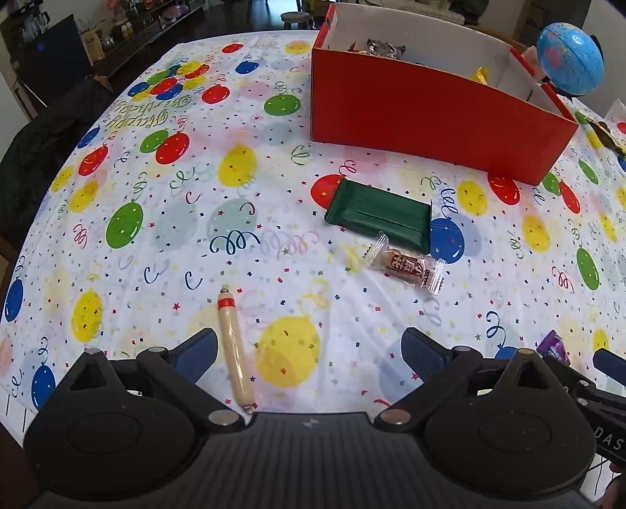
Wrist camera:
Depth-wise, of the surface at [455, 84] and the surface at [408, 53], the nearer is the surface at [455, 84].
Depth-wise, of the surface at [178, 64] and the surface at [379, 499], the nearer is the surface at [379, 499].
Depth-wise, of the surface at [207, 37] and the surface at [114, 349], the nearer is the surface at [114, 349].
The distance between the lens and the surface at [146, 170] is 27.3 cm.
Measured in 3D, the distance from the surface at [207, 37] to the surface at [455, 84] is 307.0 cm.
